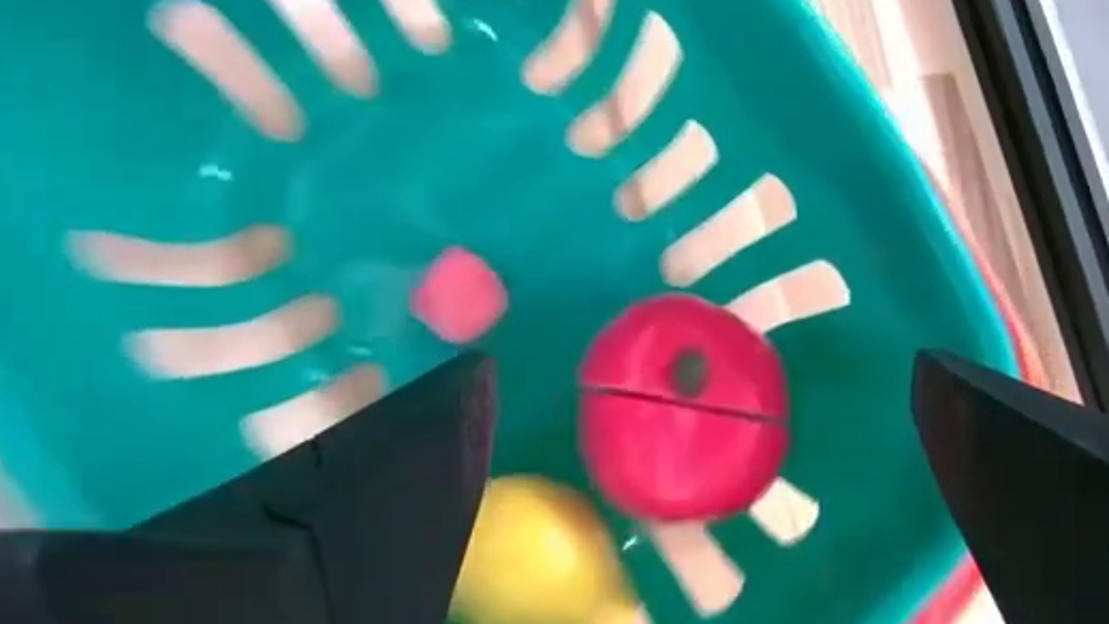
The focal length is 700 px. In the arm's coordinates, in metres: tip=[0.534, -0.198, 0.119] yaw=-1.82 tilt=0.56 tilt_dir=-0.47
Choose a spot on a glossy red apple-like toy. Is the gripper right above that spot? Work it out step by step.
Glossy red apple-like toy: pixel (684, 379)
Going straight down, the gripper lands at: (667, 381)
Gap right in the image ~ 0.004 m
Gap up in the image ~ 0.000 m
Image right, in the arm's axes = (cos(yaw), sin(yaw)) = (cos(-1.82), sin(-1.82)) = (-0.247, -0.969)
Image up, in the arm's axes = (-sin(yaw), cos(yaw)) = (0.969, -0.247)
Move = gap right * image right + gap up * image up = 0.004 * (-0.247, -0.969) + 0.000 * (0.969, -0.247) = (-0.001, -0.004) m
Target = tip + move = (0.534, -0.198) + (-0.001, -0.004) = (0.533, -0.202) m
Distance to move = sqrt((-0.001)**2 + (-0.004)**2) = 0.004 m
Lined up (within 0.02 m)? 0.004 < 0.02, so yes
